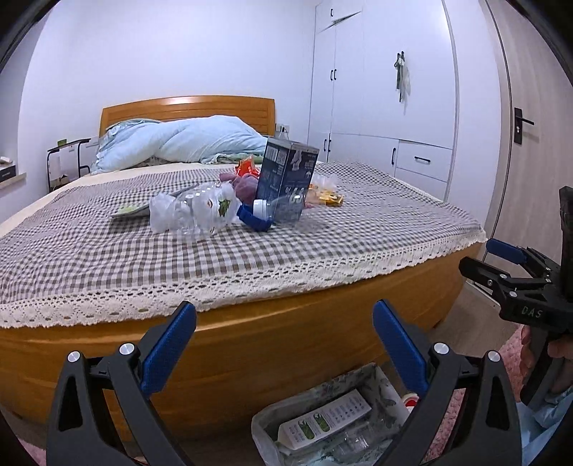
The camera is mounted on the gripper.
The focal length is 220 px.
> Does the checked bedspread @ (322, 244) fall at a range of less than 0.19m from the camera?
No.
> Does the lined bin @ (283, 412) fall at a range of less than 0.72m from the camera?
Yes.
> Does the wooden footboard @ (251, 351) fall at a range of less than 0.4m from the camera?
Yes.
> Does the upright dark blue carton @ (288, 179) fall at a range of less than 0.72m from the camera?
Yes.
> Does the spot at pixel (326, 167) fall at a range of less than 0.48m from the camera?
No.
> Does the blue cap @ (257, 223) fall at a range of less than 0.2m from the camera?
No.
